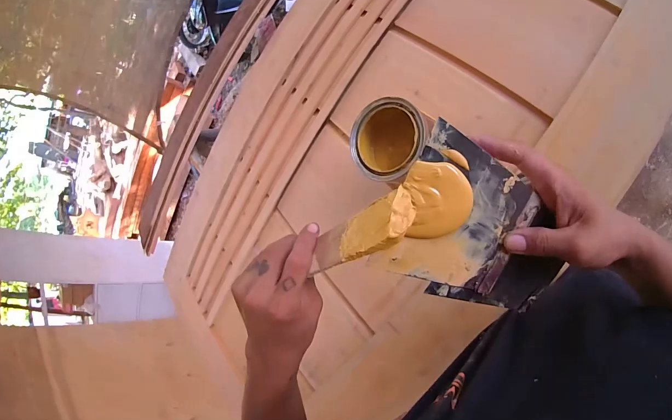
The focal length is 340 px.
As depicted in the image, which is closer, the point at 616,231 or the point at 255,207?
the point at 616,231

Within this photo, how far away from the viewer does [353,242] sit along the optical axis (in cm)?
23.0

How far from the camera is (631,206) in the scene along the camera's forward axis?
88.5 cm

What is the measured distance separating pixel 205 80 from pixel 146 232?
2.107 ft

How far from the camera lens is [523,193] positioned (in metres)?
0.21

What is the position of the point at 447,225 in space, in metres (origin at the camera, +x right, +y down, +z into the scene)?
(0.075, 0.011, 0.221)

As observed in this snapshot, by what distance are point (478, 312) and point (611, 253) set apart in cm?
27.6

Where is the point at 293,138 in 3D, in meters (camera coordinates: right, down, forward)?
(-0.088, -0.145, 0.679)

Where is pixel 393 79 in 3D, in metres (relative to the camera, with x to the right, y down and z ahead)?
(0.094, -0.221, 0.536)

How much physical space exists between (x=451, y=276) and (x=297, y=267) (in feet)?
0.38

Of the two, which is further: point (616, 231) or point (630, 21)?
point (630, 21)

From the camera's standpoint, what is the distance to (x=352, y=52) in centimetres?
59.2

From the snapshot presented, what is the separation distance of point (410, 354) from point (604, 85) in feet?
1.61

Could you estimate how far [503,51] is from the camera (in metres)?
0.42

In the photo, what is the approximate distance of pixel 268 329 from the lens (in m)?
0.26

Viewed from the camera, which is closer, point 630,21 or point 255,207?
point 630,21

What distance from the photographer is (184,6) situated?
195.8 cm

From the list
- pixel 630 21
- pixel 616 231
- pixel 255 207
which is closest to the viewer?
pixel 616 231

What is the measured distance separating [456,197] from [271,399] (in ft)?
0.89

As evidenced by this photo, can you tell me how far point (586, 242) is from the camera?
180mm

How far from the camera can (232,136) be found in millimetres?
817

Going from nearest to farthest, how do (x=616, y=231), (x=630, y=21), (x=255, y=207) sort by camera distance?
(x=616, y=231) < (x=630, y=21) < (x=255, y=207)

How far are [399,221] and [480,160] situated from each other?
0.07 m
